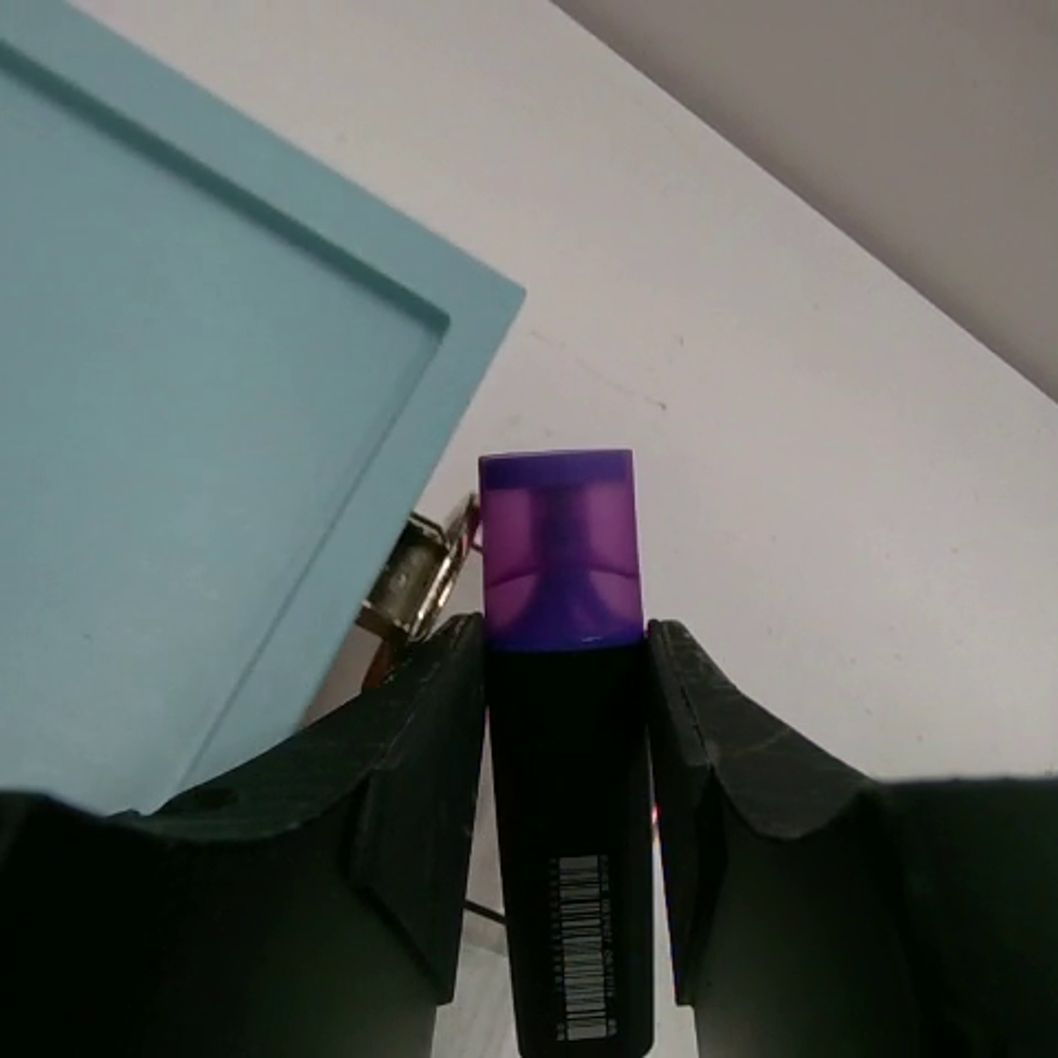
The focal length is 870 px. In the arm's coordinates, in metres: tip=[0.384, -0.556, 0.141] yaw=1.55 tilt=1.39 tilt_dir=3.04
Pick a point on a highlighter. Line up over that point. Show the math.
Highlighter: pixel (567, 662)
Going straight down, the gripper lands at: (562, 635)
Offset right in the image ≈ -0.004 m
Offset up in the image ≈ -0.009 m
Image right, in the arm's axes = (cos(yaw), sin(yaw)) = (cos(1.55), sin(1.55)) = (0.021, 1.000)
Image up, in the arm's axes = (-sin(yaw), cos(yaw)) = (-1.000, 0.021)
Move = offset right × image right + offset up × image up = -0.004 × (0.021, 1.000) + (-0.009) × (-1.000, 0.021) = (0.009, -0.004) m
New position = tip + move = (0.384, -0.556) + (0.009, -0.004) = (0.393, -0.560) m
Length of the move = √(0.009² + (-0.004)²) = 0.010 m
Lined up before the move (within 0.02 m)? 0.010 < 0.02, so yes
